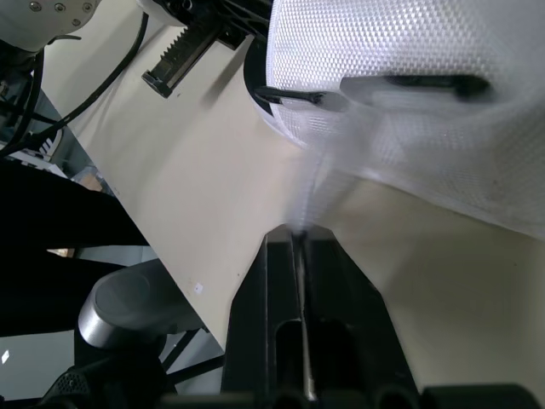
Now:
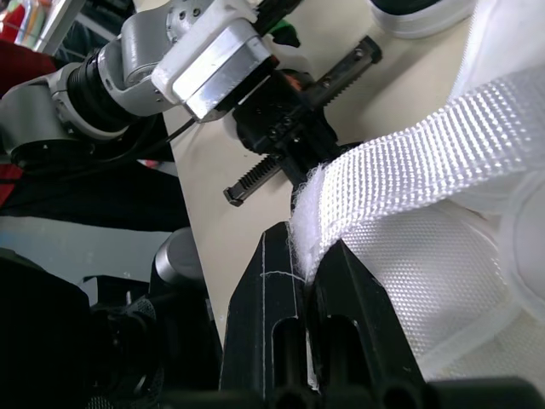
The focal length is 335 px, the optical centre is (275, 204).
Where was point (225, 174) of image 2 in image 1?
[150, 128]
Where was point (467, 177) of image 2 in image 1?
moved
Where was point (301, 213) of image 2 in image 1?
moved
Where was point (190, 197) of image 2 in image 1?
[109, 178]
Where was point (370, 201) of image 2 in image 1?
moved
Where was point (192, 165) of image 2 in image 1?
[105, 144]
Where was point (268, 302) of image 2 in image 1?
on the gripper
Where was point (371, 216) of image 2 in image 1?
moved
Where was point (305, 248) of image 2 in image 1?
moved
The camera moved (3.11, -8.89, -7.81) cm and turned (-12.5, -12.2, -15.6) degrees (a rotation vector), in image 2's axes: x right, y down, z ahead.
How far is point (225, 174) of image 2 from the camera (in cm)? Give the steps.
In image 1: (150, 128)
Lens distortion: small
Without the rotation = (150, 128) rotated by (12.5, 12.2, 15.6) degrees = (254, 29)
Disparity in y = 29 - 174 = -145 px
Pixels from centre = 29 - 204 = -175 px
Depth = (focal length * move down - pixels from centre * move ahead) / disparity = (335 * (-8.89) - (-175) * (-7.81)) / (-145) = (-2978.15 - 1366.75) / (-145) = -4344.9 / (-145) = 30.0 cm
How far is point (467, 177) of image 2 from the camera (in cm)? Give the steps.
In image 1: it moved, so can't triangulate
Depth by eye ≈ 6.4 cm
